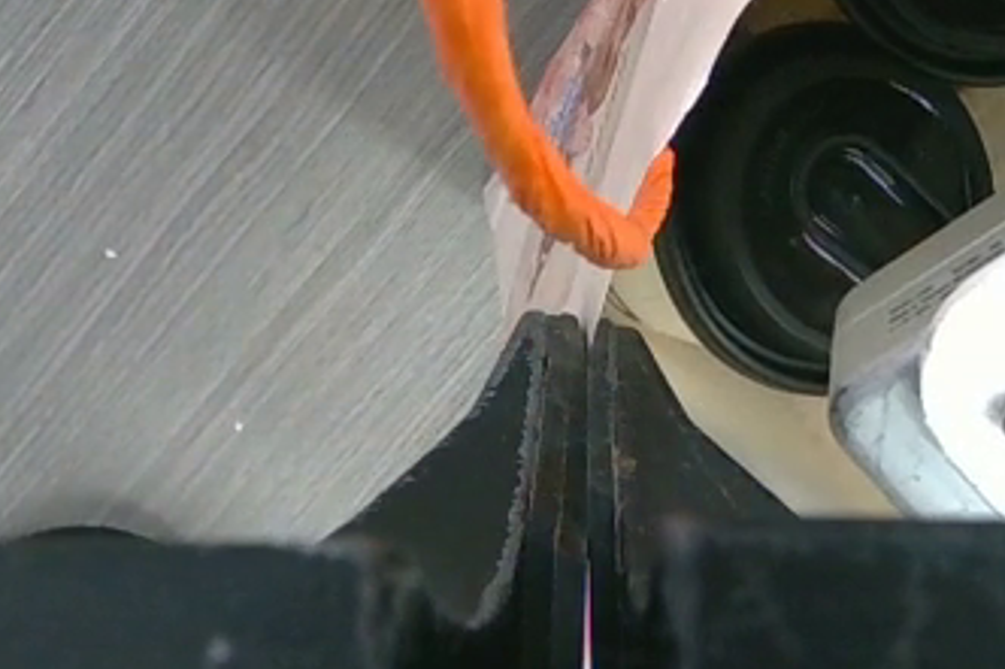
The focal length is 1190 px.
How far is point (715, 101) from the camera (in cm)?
26.9
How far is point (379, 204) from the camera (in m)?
0.398
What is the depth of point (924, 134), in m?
0.275
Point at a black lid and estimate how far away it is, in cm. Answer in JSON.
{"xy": [830, 155], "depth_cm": 27.1}
